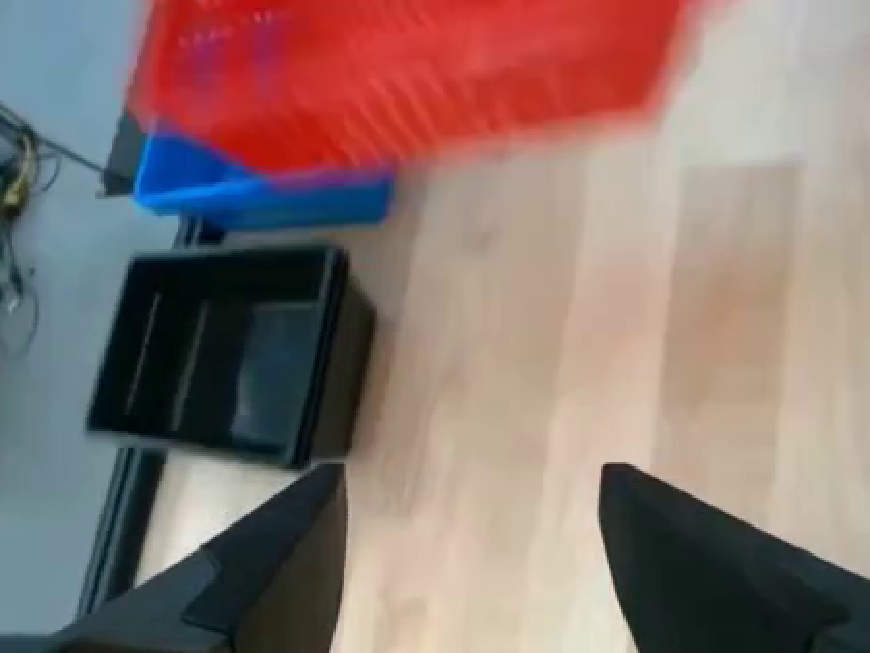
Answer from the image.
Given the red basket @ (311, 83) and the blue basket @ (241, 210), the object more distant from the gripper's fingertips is the blue basket.
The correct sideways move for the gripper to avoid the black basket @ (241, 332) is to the right.
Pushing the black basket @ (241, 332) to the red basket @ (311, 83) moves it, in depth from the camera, closer
